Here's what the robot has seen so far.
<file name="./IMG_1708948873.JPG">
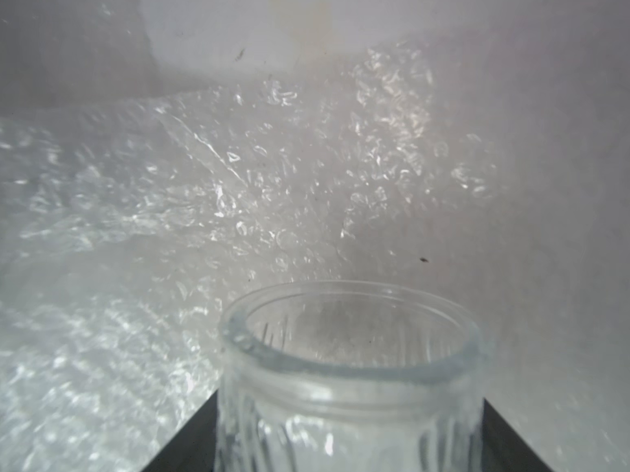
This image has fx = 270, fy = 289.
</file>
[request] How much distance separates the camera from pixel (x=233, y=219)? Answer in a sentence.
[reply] The camera is separated from pixel (x=233, y=219) by 0.119 metres.
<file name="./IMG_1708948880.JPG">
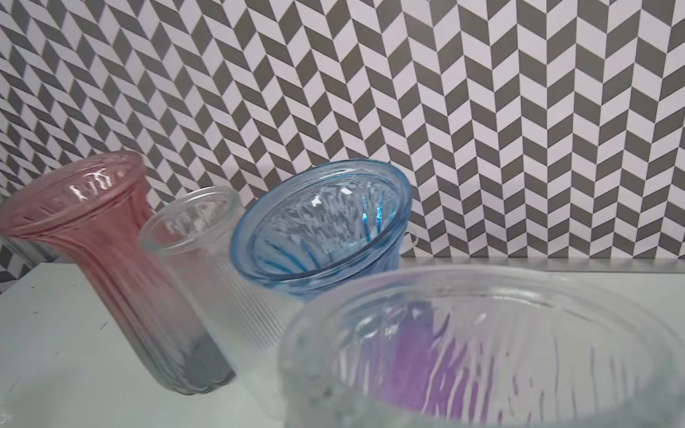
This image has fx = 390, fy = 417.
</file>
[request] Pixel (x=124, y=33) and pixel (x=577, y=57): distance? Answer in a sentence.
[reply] The actual distance between pixel (x=124, y=33) and pixel (x=577, y=57) is close to 0.475 metres.
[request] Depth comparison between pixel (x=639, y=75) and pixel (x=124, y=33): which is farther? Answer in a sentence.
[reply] Between pixel (x=639, y=75) and pixel (x=124, y=33), the one lying at greater depth is pixel (x=124, y=33).
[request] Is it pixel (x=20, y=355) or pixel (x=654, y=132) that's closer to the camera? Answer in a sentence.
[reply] Between pixel (x=20, y=355) and pixel (x=654, y=132), the lens is nearest to pixel (x=654, y=132).
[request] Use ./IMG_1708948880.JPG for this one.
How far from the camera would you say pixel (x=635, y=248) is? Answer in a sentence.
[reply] The photo places pixel (x=635, y=248) at a depth of 0.394 metres.
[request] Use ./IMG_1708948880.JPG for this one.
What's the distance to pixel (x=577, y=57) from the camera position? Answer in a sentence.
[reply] Pixel (x=577, y=57) has a depth from the camera of 0.321 metres.
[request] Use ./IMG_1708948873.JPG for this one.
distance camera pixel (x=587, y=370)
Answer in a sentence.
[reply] The camera is separated from pixel (x=587, y=370) by 0.113 metres.
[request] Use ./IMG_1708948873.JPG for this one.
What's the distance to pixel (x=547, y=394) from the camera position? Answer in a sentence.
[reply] In camera coordinates, pixel (x=547, y=394) has a depth of 0.115 metres.
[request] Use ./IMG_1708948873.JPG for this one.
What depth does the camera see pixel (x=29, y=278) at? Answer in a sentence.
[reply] The photo places pixel (x=29, y=278) at a depth of 0.125 metres.
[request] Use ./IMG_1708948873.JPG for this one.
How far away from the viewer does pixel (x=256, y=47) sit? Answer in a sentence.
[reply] Seen from the camera, pixel (x=256, y=47) lies at a depth of 0.118 metres.
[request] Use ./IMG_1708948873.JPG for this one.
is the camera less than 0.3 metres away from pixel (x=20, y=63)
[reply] yes
